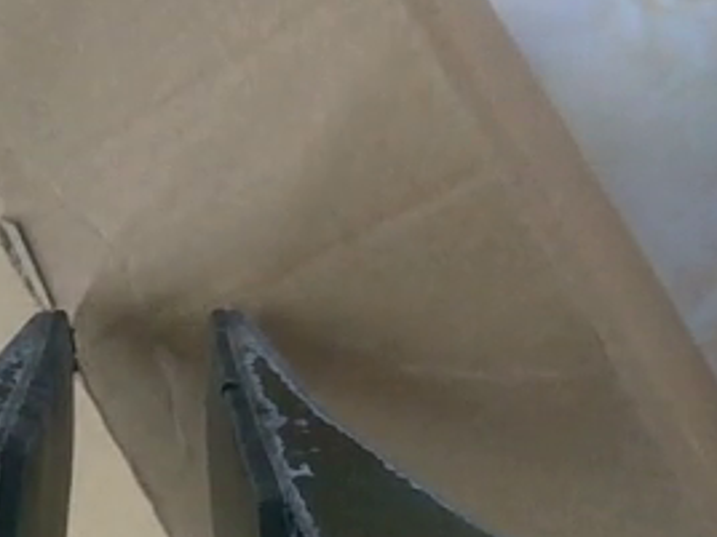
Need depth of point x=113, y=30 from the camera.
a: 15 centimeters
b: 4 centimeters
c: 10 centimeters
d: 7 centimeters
a: 15 centimeters
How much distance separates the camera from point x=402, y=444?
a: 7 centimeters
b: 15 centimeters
b: 15 centimeters
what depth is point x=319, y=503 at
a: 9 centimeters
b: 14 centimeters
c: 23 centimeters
a: 9 centimeters
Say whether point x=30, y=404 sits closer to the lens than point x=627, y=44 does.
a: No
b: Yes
b: Yes
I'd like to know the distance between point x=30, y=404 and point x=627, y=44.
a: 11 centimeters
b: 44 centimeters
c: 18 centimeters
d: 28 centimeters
c: 18 centimeters
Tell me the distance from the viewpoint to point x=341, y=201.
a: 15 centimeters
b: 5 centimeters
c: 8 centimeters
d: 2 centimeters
a: 15 centimeters
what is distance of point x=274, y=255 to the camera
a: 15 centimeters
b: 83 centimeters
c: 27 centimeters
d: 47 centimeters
a: 15 centimeters
